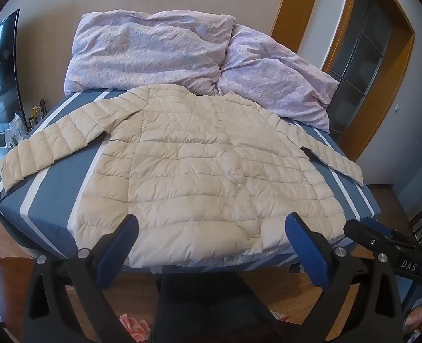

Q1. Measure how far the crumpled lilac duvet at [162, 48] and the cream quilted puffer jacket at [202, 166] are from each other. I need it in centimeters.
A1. About 47.1 cm.

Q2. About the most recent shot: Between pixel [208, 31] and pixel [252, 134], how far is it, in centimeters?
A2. About 42.6 cm.

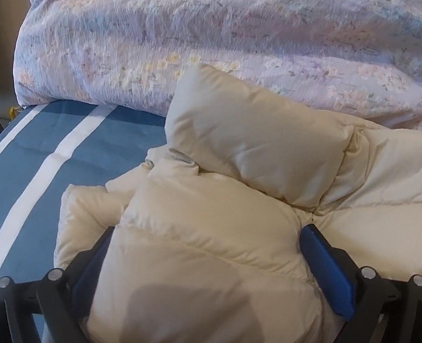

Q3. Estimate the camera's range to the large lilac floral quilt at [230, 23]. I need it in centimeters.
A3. About 13.9 cm.

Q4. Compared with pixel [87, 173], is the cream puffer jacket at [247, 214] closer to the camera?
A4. Yes.

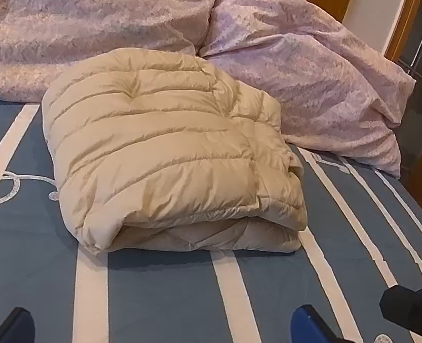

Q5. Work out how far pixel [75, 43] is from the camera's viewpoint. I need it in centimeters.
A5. About 46.8 cm.

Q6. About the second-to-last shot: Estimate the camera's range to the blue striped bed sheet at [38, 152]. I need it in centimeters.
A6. About 17.1 cm.

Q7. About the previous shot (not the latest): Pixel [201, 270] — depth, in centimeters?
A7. About 7.4 cm.

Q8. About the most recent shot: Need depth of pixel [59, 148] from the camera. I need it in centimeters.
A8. About 29.8 cm.

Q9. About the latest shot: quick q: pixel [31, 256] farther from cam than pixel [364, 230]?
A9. No.

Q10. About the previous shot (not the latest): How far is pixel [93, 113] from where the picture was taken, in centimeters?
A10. About 20.9 cm.

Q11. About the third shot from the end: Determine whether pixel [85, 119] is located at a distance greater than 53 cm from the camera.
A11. No.

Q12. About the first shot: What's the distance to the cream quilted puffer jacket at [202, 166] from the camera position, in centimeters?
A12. About 35.1 cm.

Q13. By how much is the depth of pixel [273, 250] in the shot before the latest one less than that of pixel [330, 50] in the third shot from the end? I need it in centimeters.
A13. 53.3 cm.

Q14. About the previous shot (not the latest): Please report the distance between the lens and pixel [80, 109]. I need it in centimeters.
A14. About 21.6 cm.

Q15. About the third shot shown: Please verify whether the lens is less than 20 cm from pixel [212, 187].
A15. No.

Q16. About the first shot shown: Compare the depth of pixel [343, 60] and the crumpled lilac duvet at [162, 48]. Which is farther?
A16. Pixel [343, 60].

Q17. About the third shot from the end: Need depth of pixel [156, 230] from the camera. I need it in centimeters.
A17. About 23.4 cm.

